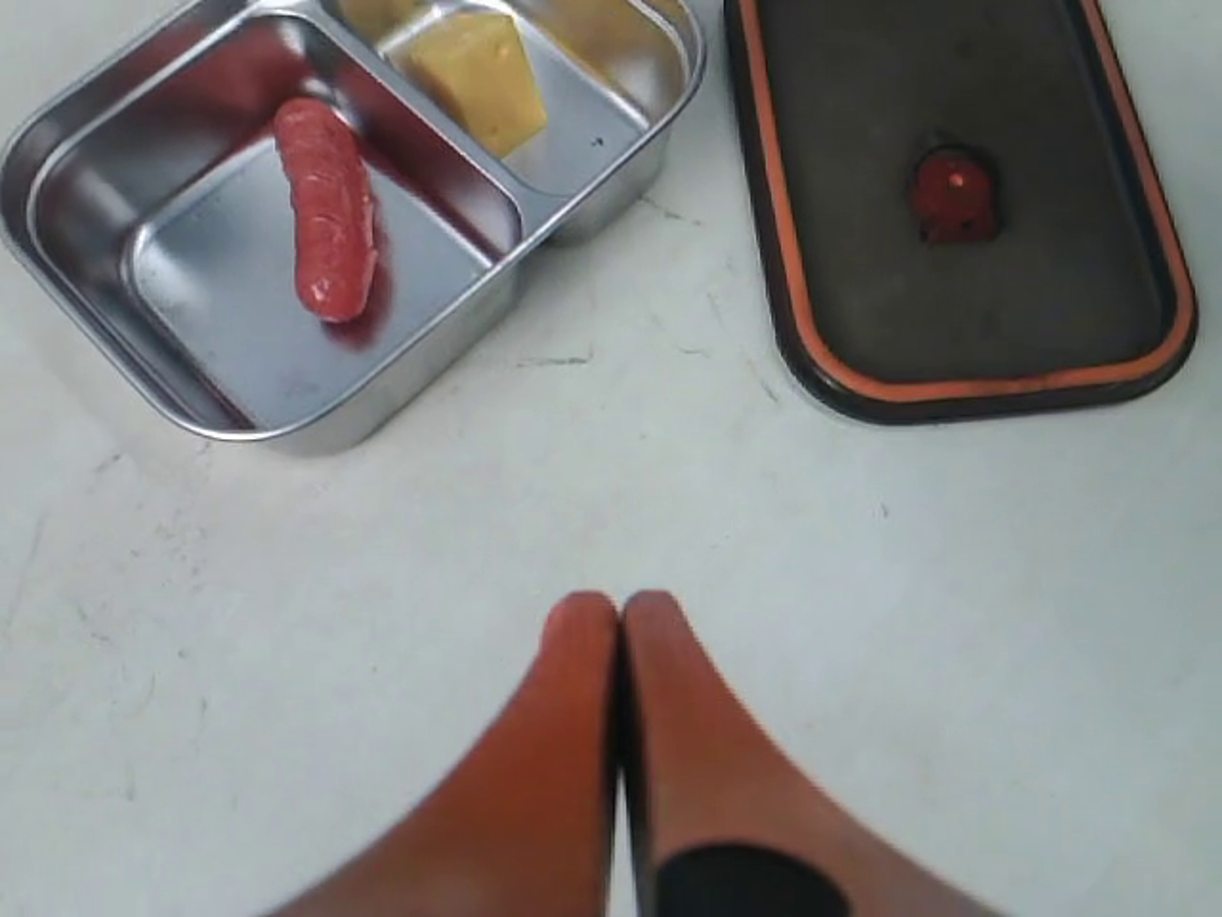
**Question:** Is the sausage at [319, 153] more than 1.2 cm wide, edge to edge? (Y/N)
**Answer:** Y

